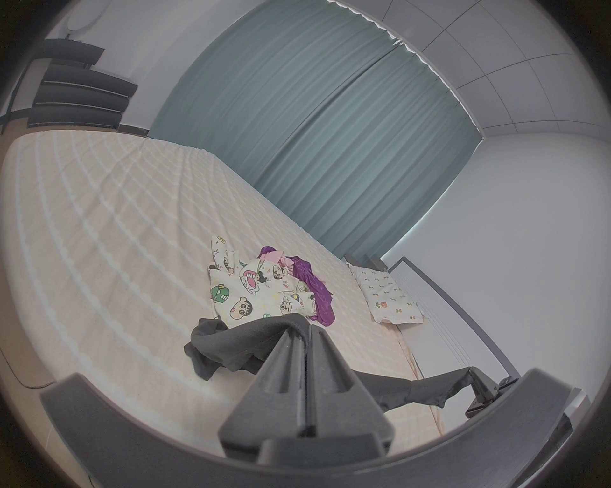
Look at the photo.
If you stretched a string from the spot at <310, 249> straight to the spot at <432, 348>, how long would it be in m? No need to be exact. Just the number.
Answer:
1.0
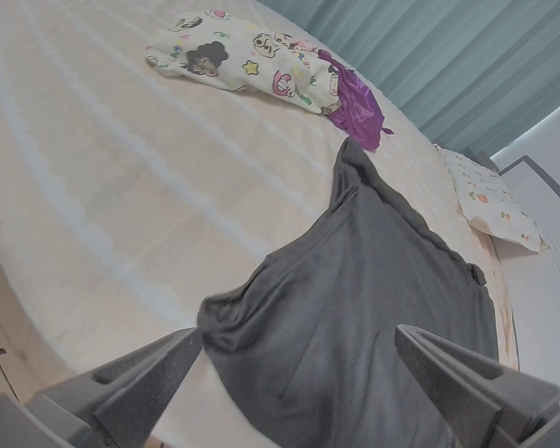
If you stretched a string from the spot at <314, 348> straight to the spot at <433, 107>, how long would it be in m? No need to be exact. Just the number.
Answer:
1.7
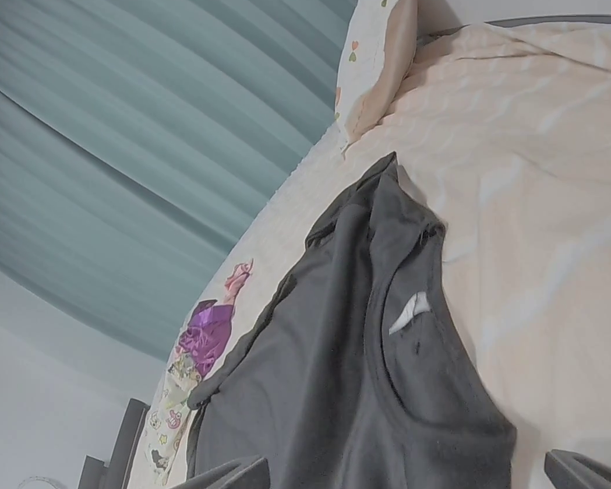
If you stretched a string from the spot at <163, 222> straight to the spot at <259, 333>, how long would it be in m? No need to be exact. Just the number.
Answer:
1.8
